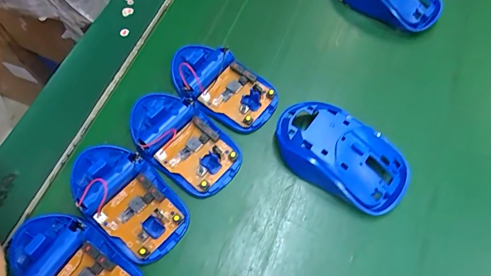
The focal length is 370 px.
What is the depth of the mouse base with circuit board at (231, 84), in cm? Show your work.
Endpoints: (175, 52), (269, 117)
Physical span ≈ 9.7 cm
Span in the image = √((269 - 175)² + (117 - 52)²) = 114 px
Depth = focal length × physical span / span in the image = 370 × 9.7 / 114 = 31.5 cm
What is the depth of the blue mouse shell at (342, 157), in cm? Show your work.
Endpoints: (278, 120), (406, 189)
Physical span ≈ 11.1 cm
Span in the image = √((406 - 278)² + (189 - 120)²) = 145 px
Depth = focal length × physical span / span in the image = 370 × 11.1 / 145 = 28.3 cm
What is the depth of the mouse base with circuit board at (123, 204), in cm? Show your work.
Endpoints: (80, 154), (175, 245)
Physical span ≈ 9.6 cm
Span in the image = √((175 - 80)² + (245 - 154)²) = 132 px
Depth = focal length × physical span / span in the image = 370 × 9.6 / 132 = 26.9 cm
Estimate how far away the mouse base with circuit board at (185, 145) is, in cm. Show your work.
Endpoints: (135, 101), (231, 181)
Physical span ≈ 9.8 cm
Span in the image = √((231 - 135)² + (181 - 101)²) = 125 px
Depth = focal length × physical span / span in the image = 370 × 9.8 / 125 = 29.0 cm
